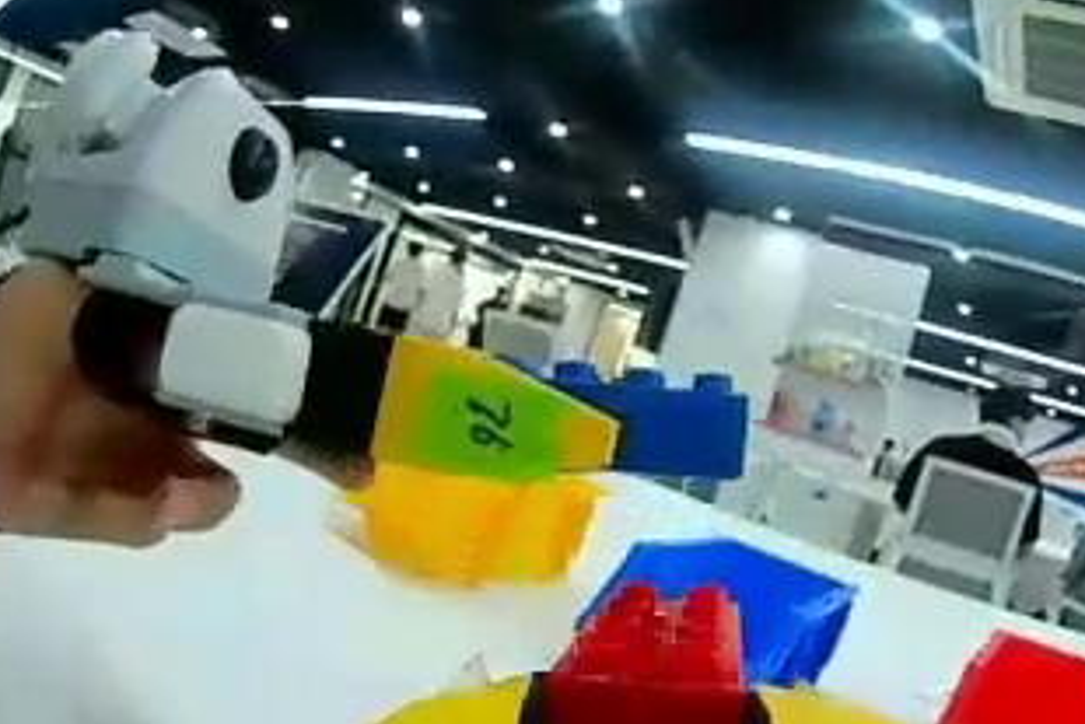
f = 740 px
Along the camera's viewing axis, the blue block near <677, 431> is 15.9 centimetres out.
Given the green label and the blue bin near <785, 631>, the farther one from the lens is the blue bin.
The maximum extent of the green label is roughly 2.8 centimetres.
The real width of the green label is roughly 1.9 centimetres.
